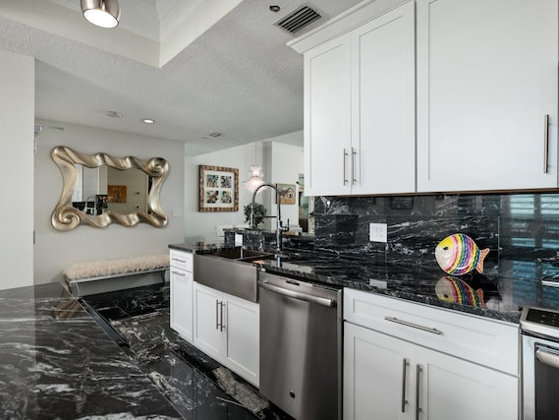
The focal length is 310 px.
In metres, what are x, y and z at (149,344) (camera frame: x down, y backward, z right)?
(1.23, -2.82, -1.19)

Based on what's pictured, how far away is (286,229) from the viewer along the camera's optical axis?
2706 mm

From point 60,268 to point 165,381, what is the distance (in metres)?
2.93

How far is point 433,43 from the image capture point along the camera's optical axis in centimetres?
157

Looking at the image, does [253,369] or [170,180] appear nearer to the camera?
[253,369]

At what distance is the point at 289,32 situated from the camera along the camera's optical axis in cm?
200

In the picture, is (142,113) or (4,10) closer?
(4,10)

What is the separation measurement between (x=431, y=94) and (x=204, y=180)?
593 centimetres

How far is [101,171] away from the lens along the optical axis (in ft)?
15.0

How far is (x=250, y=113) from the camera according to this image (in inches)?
146

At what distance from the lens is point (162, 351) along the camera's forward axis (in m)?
2.69

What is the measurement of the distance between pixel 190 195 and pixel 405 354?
6126 millimetres

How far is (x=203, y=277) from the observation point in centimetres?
250

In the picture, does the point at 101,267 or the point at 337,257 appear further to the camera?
the point at 101,267

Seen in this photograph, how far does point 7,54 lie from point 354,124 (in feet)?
8.18

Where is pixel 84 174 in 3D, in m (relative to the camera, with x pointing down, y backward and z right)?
(-0.50, -4.41, -2.77)

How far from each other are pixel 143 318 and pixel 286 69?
3.04 meters

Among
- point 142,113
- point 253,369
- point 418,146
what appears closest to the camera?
point 418,146

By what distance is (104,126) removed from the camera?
4421 millimetres

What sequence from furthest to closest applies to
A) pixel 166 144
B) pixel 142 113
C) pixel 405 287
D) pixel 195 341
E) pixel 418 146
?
pixel 166 144 → pixel 142 113 → pixel 195 341 → pixel 418 146 → pixel 405 287

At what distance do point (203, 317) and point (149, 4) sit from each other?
8.06ft

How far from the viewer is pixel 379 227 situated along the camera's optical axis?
6.94 ft

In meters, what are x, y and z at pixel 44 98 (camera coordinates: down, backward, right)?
(-1.17, -3.28, -2.48)
